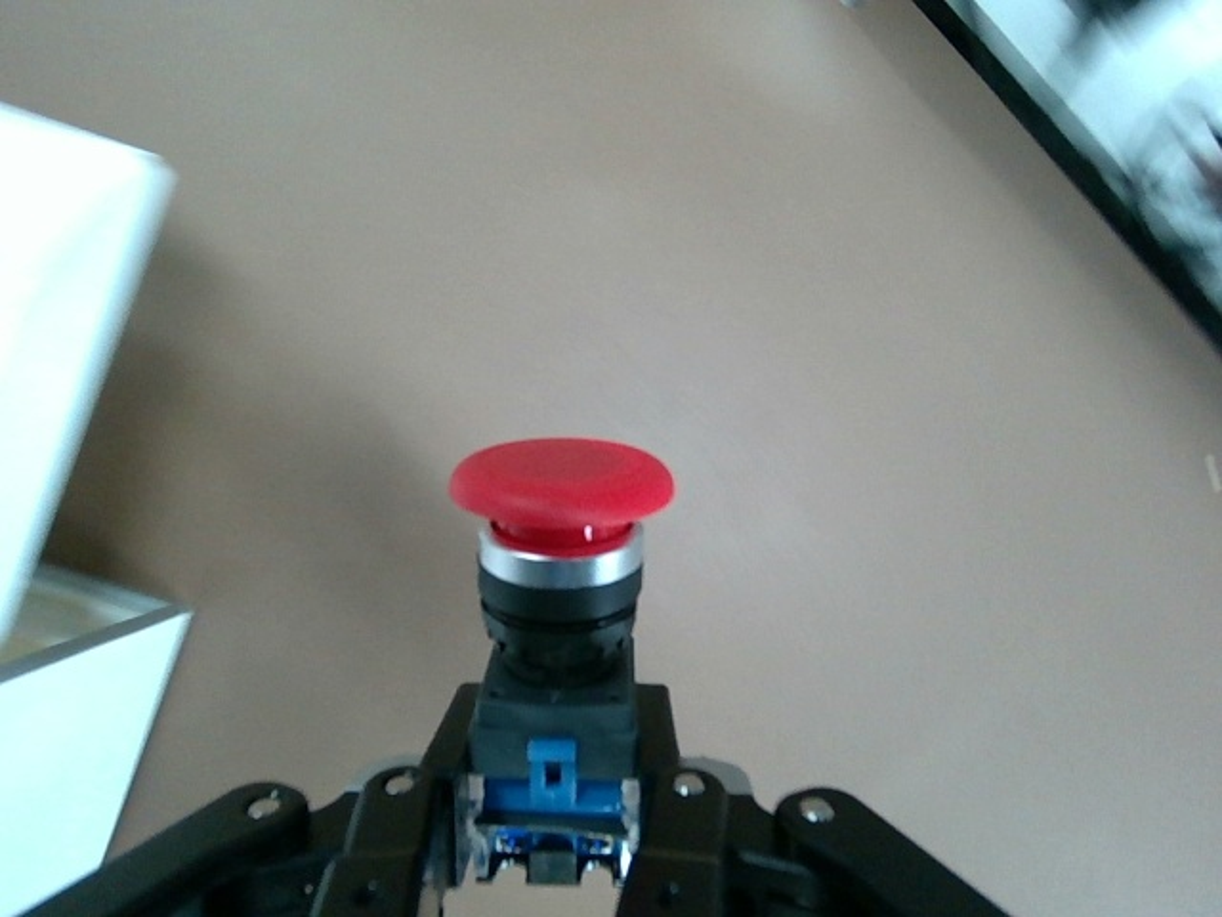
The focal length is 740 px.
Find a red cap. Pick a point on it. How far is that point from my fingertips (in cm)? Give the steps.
Where the fingertips would meet: pixel (567, 730), depth ≈ 16.4 cm
Red cap: pixel (558, 497), depth ≈ 12.0 cm
Forward = object depth − fingertip depth = 12.0 − 16.4 = -4.4 cm
Right of the fingertips ≈ 0.2 cm
Down from the fingertips ≈ -5.4 cm
Total distance = √(forward² + right² + down²) = √((-4.4)² + 0.2² + (-5.4)²) = 7.0 cm
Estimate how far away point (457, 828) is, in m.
0.127
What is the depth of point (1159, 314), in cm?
47.8
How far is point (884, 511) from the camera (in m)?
0.471
